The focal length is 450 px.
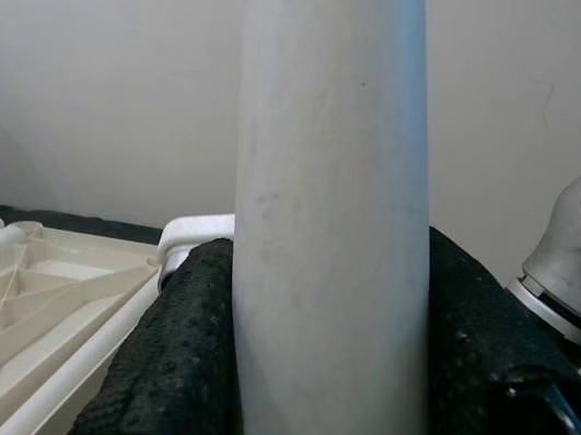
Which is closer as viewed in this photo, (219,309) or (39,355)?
(219,309)

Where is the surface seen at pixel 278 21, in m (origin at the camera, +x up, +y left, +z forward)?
(0.030, 0.002, 0.067)

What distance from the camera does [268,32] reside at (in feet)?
0.223

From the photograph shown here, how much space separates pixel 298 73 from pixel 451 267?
1.56 inches

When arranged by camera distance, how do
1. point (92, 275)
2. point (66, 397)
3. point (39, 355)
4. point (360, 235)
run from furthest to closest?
point (92, 275)
point (39, 355)
point (66, 397)
point (360, 235)

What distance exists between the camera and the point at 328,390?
64 mm

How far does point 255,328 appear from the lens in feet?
0.220

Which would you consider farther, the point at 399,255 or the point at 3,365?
the point at 3,365

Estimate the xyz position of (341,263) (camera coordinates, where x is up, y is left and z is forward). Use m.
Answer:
(-0.007, -0.007, 0.063)

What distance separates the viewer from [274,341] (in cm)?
6.5

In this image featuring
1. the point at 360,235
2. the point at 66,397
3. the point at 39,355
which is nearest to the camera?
the point at 360,235

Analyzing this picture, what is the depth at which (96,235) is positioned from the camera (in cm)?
78.7

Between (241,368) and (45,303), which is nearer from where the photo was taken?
(241,368)

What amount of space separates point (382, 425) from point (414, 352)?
12mm

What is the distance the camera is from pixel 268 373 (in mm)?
66

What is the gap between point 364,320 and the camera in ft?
0.209

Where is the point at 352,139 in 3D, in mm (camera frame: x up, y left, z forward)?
(11, -9, 63)

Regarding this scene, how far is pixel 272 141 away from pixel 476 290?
0.038 metres

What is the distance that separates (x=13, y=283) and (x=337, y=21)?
633 mm

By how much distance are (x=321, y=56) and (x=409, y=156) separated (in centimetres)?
2.0

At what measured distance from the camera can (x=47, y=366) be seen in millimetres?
380

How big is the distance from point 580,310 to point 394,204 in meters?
0.266

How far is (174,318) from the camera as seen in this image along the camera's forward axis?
0.205 feet
